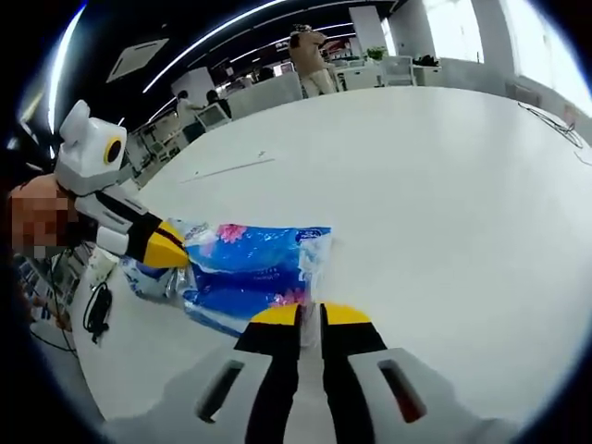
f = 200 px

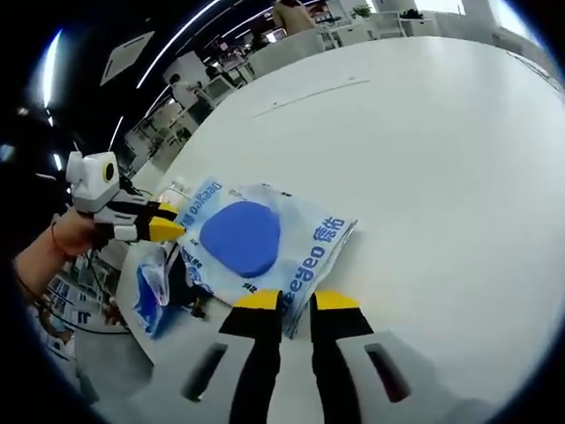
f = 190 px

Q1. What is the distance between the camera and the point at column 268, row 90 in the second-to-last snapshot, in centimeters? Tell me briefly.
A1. I'd say 90.2 centimetres.

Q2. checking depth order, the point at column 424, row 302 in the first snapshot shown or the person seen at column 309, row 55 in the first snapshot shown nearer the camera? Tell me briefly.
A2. The point at column 424, row 302 in the first snapshot shown is nearer.

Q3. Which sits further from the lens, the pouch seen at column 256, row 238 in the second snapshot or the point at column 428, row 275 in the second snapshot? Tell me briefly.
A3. The pouch seen at column 256, row 238 in the second snapshot is the farther one.

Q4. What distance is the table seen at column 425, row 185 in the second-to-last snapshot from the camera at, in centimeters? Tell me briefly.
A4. Around 18.8 centimetres.

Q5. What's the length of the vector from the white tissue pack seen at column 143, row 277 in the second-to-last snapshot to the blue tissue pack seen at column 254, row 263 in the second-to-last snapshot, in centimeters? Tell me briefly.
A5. I get 20.6 centimetres.

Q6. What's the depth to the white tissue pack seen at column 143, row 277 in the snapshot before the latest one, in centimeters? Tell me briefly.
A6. About 19.9 centimetres.

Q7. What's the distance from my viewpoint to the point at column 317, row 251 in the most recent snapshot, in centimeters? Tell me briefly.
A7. Estimated at 13.3 centimetres.

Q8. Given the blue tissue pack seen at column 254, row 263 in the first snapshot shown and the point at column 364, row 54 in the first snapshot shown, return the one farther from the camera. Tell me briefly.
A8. The point at column 364, row 54 in the first snapshot shown, by depth.

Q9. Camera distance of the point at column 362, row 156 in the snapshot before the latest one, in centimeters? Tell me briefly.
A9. It's 26.3 centimetres away.

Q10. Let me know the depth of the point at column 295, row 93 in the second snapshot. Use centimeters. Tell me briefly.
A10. Roughly 41.3 centimetres.

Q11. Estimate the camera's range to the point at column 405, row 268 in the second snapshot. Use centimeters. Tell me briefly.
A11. It's roughly 11.5 centimetres from the lens.

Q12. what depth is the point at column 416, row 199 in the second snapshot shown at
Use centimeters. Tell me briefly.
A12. Looks like 13.9 centimetres.

